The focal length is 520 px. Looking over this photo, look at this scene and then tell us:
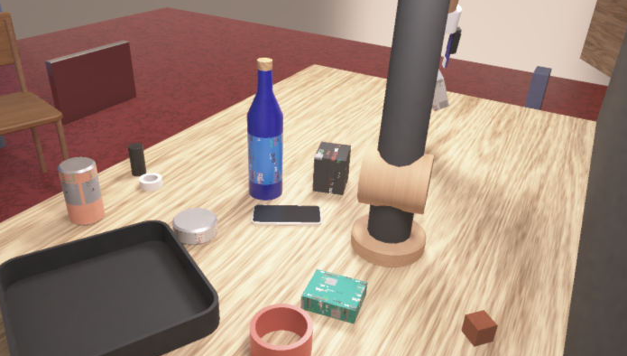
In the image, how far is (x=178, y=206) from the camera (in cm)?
110.4

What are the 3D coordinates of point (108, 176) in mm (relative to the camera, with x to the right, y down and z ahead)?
(-471, -3, 1203)

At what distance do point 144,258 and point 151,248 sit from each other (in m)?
0.030

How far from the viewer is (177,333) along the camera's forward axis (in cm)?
75.2

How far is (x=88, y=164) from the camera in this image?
3.261 feet

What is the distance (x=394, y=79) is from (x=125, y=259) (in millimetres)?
570

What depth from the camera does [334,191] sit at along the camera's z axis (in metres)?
1.169

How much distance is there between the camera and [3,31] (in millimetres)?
2495

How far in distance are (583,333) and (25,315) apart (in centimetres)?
80.6

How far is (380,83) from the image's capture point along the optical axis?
1.869 m

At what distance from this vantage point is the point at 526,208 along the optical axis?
1.153m

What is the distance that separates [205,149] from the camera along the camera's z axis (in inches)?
52.96

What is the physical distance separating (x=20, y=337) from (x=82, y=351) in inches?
4.00

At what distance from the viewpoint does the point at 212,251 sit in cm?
97.2

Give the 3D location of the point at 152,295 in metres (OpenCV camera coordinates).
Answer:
(-0.265, 0.193, 0.860)

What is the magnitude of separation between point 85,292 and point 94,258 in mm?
90

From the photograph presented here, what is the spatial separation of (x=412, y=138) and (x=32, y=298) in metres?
0.673

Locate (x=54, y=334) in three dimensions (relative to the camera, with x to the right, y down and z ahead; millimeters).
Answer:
(-386, 233, 778)
